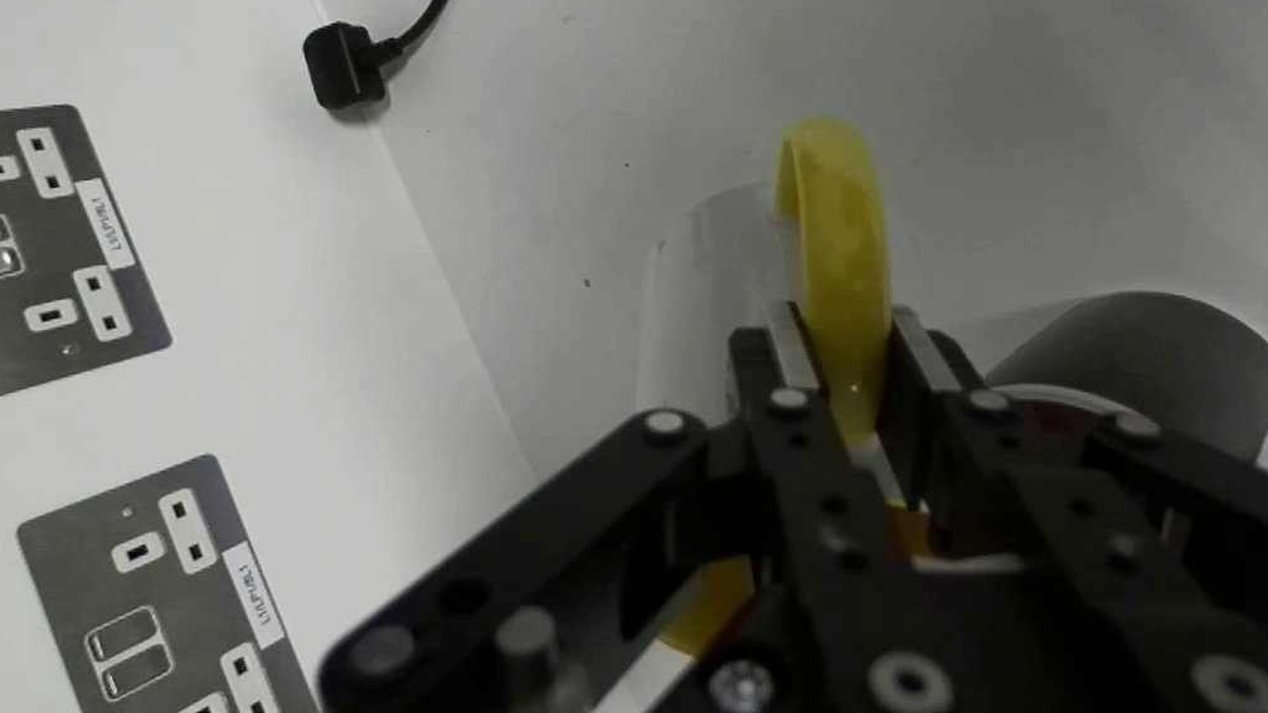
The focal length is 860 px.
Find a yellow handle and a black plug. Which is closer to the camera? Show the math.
Yellow handle: pixel (829, 200), depth ≈ 16.1 cm
Black plug: pixel (343, 53), depth ≈ 51.6 cm
Compare the depths: 16.1 < 51.6
Closer to the camera: yellow handle
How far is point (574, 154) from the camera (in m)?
0.46
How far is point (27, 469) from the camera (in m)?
0.40
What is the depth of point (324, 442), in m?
0.48
